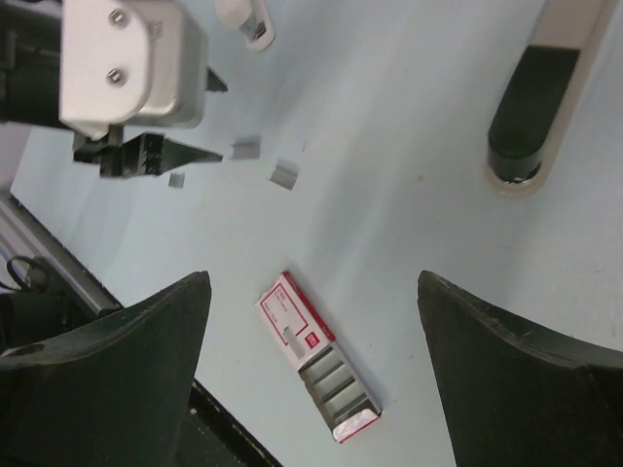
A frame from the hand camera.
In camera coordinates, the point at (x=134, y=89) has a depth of 13.5 centimetres.
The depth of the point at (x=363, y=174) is 29.1 centimetres.
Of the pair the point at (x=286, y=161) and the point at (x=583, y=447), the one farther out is the point at (x=286, y=161).
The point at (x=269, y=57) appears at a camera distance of 35.3 centimetres.
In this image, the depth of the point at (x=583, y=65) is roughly 22.8 centimetres.
